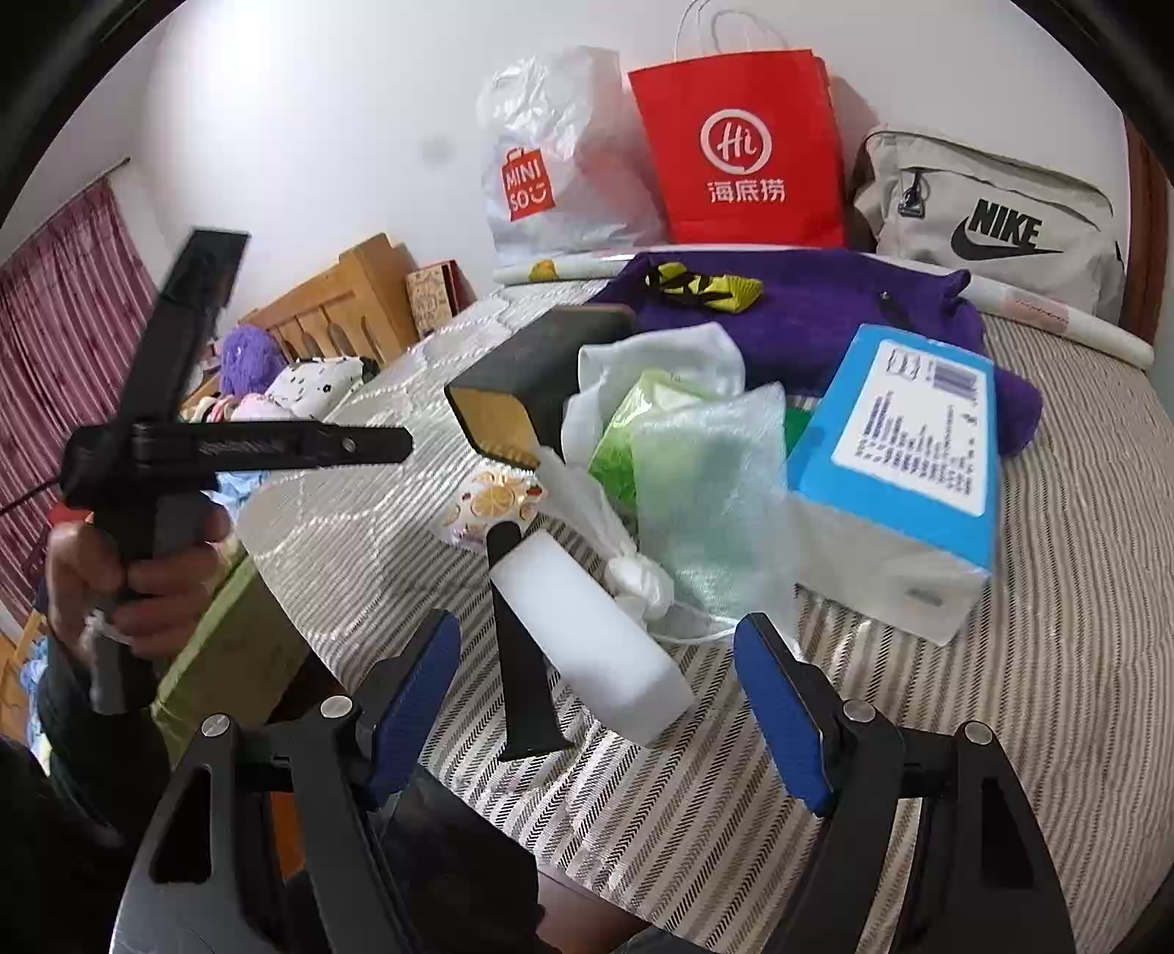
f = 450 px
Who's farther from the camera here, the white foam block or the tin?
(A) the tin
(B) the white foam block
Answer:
A
